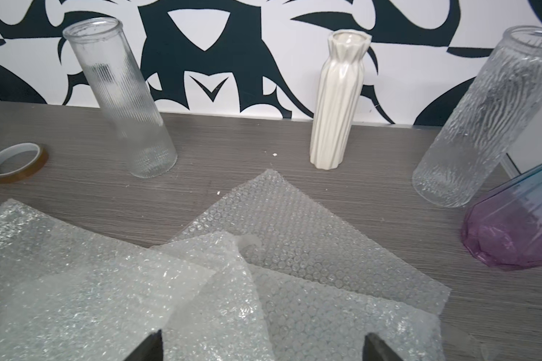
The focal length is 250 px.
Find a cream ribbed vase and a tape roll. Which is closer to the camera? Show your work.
Cream ribbed vase: at (348, 43), depth ≈ 29.5 cm
Tape roll: at (3, 178), depth ≈ 41.4 cm
Comparison: 29.5 < 41.4
Closer to the camera: cream ribbed vase
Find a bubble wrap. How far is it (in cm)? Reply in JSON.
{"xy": [313, 247], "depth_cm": 32.3}
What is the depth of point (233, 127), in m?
0.51
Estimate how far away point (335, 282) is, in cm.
29.4
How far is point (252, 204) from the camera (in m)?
0.37
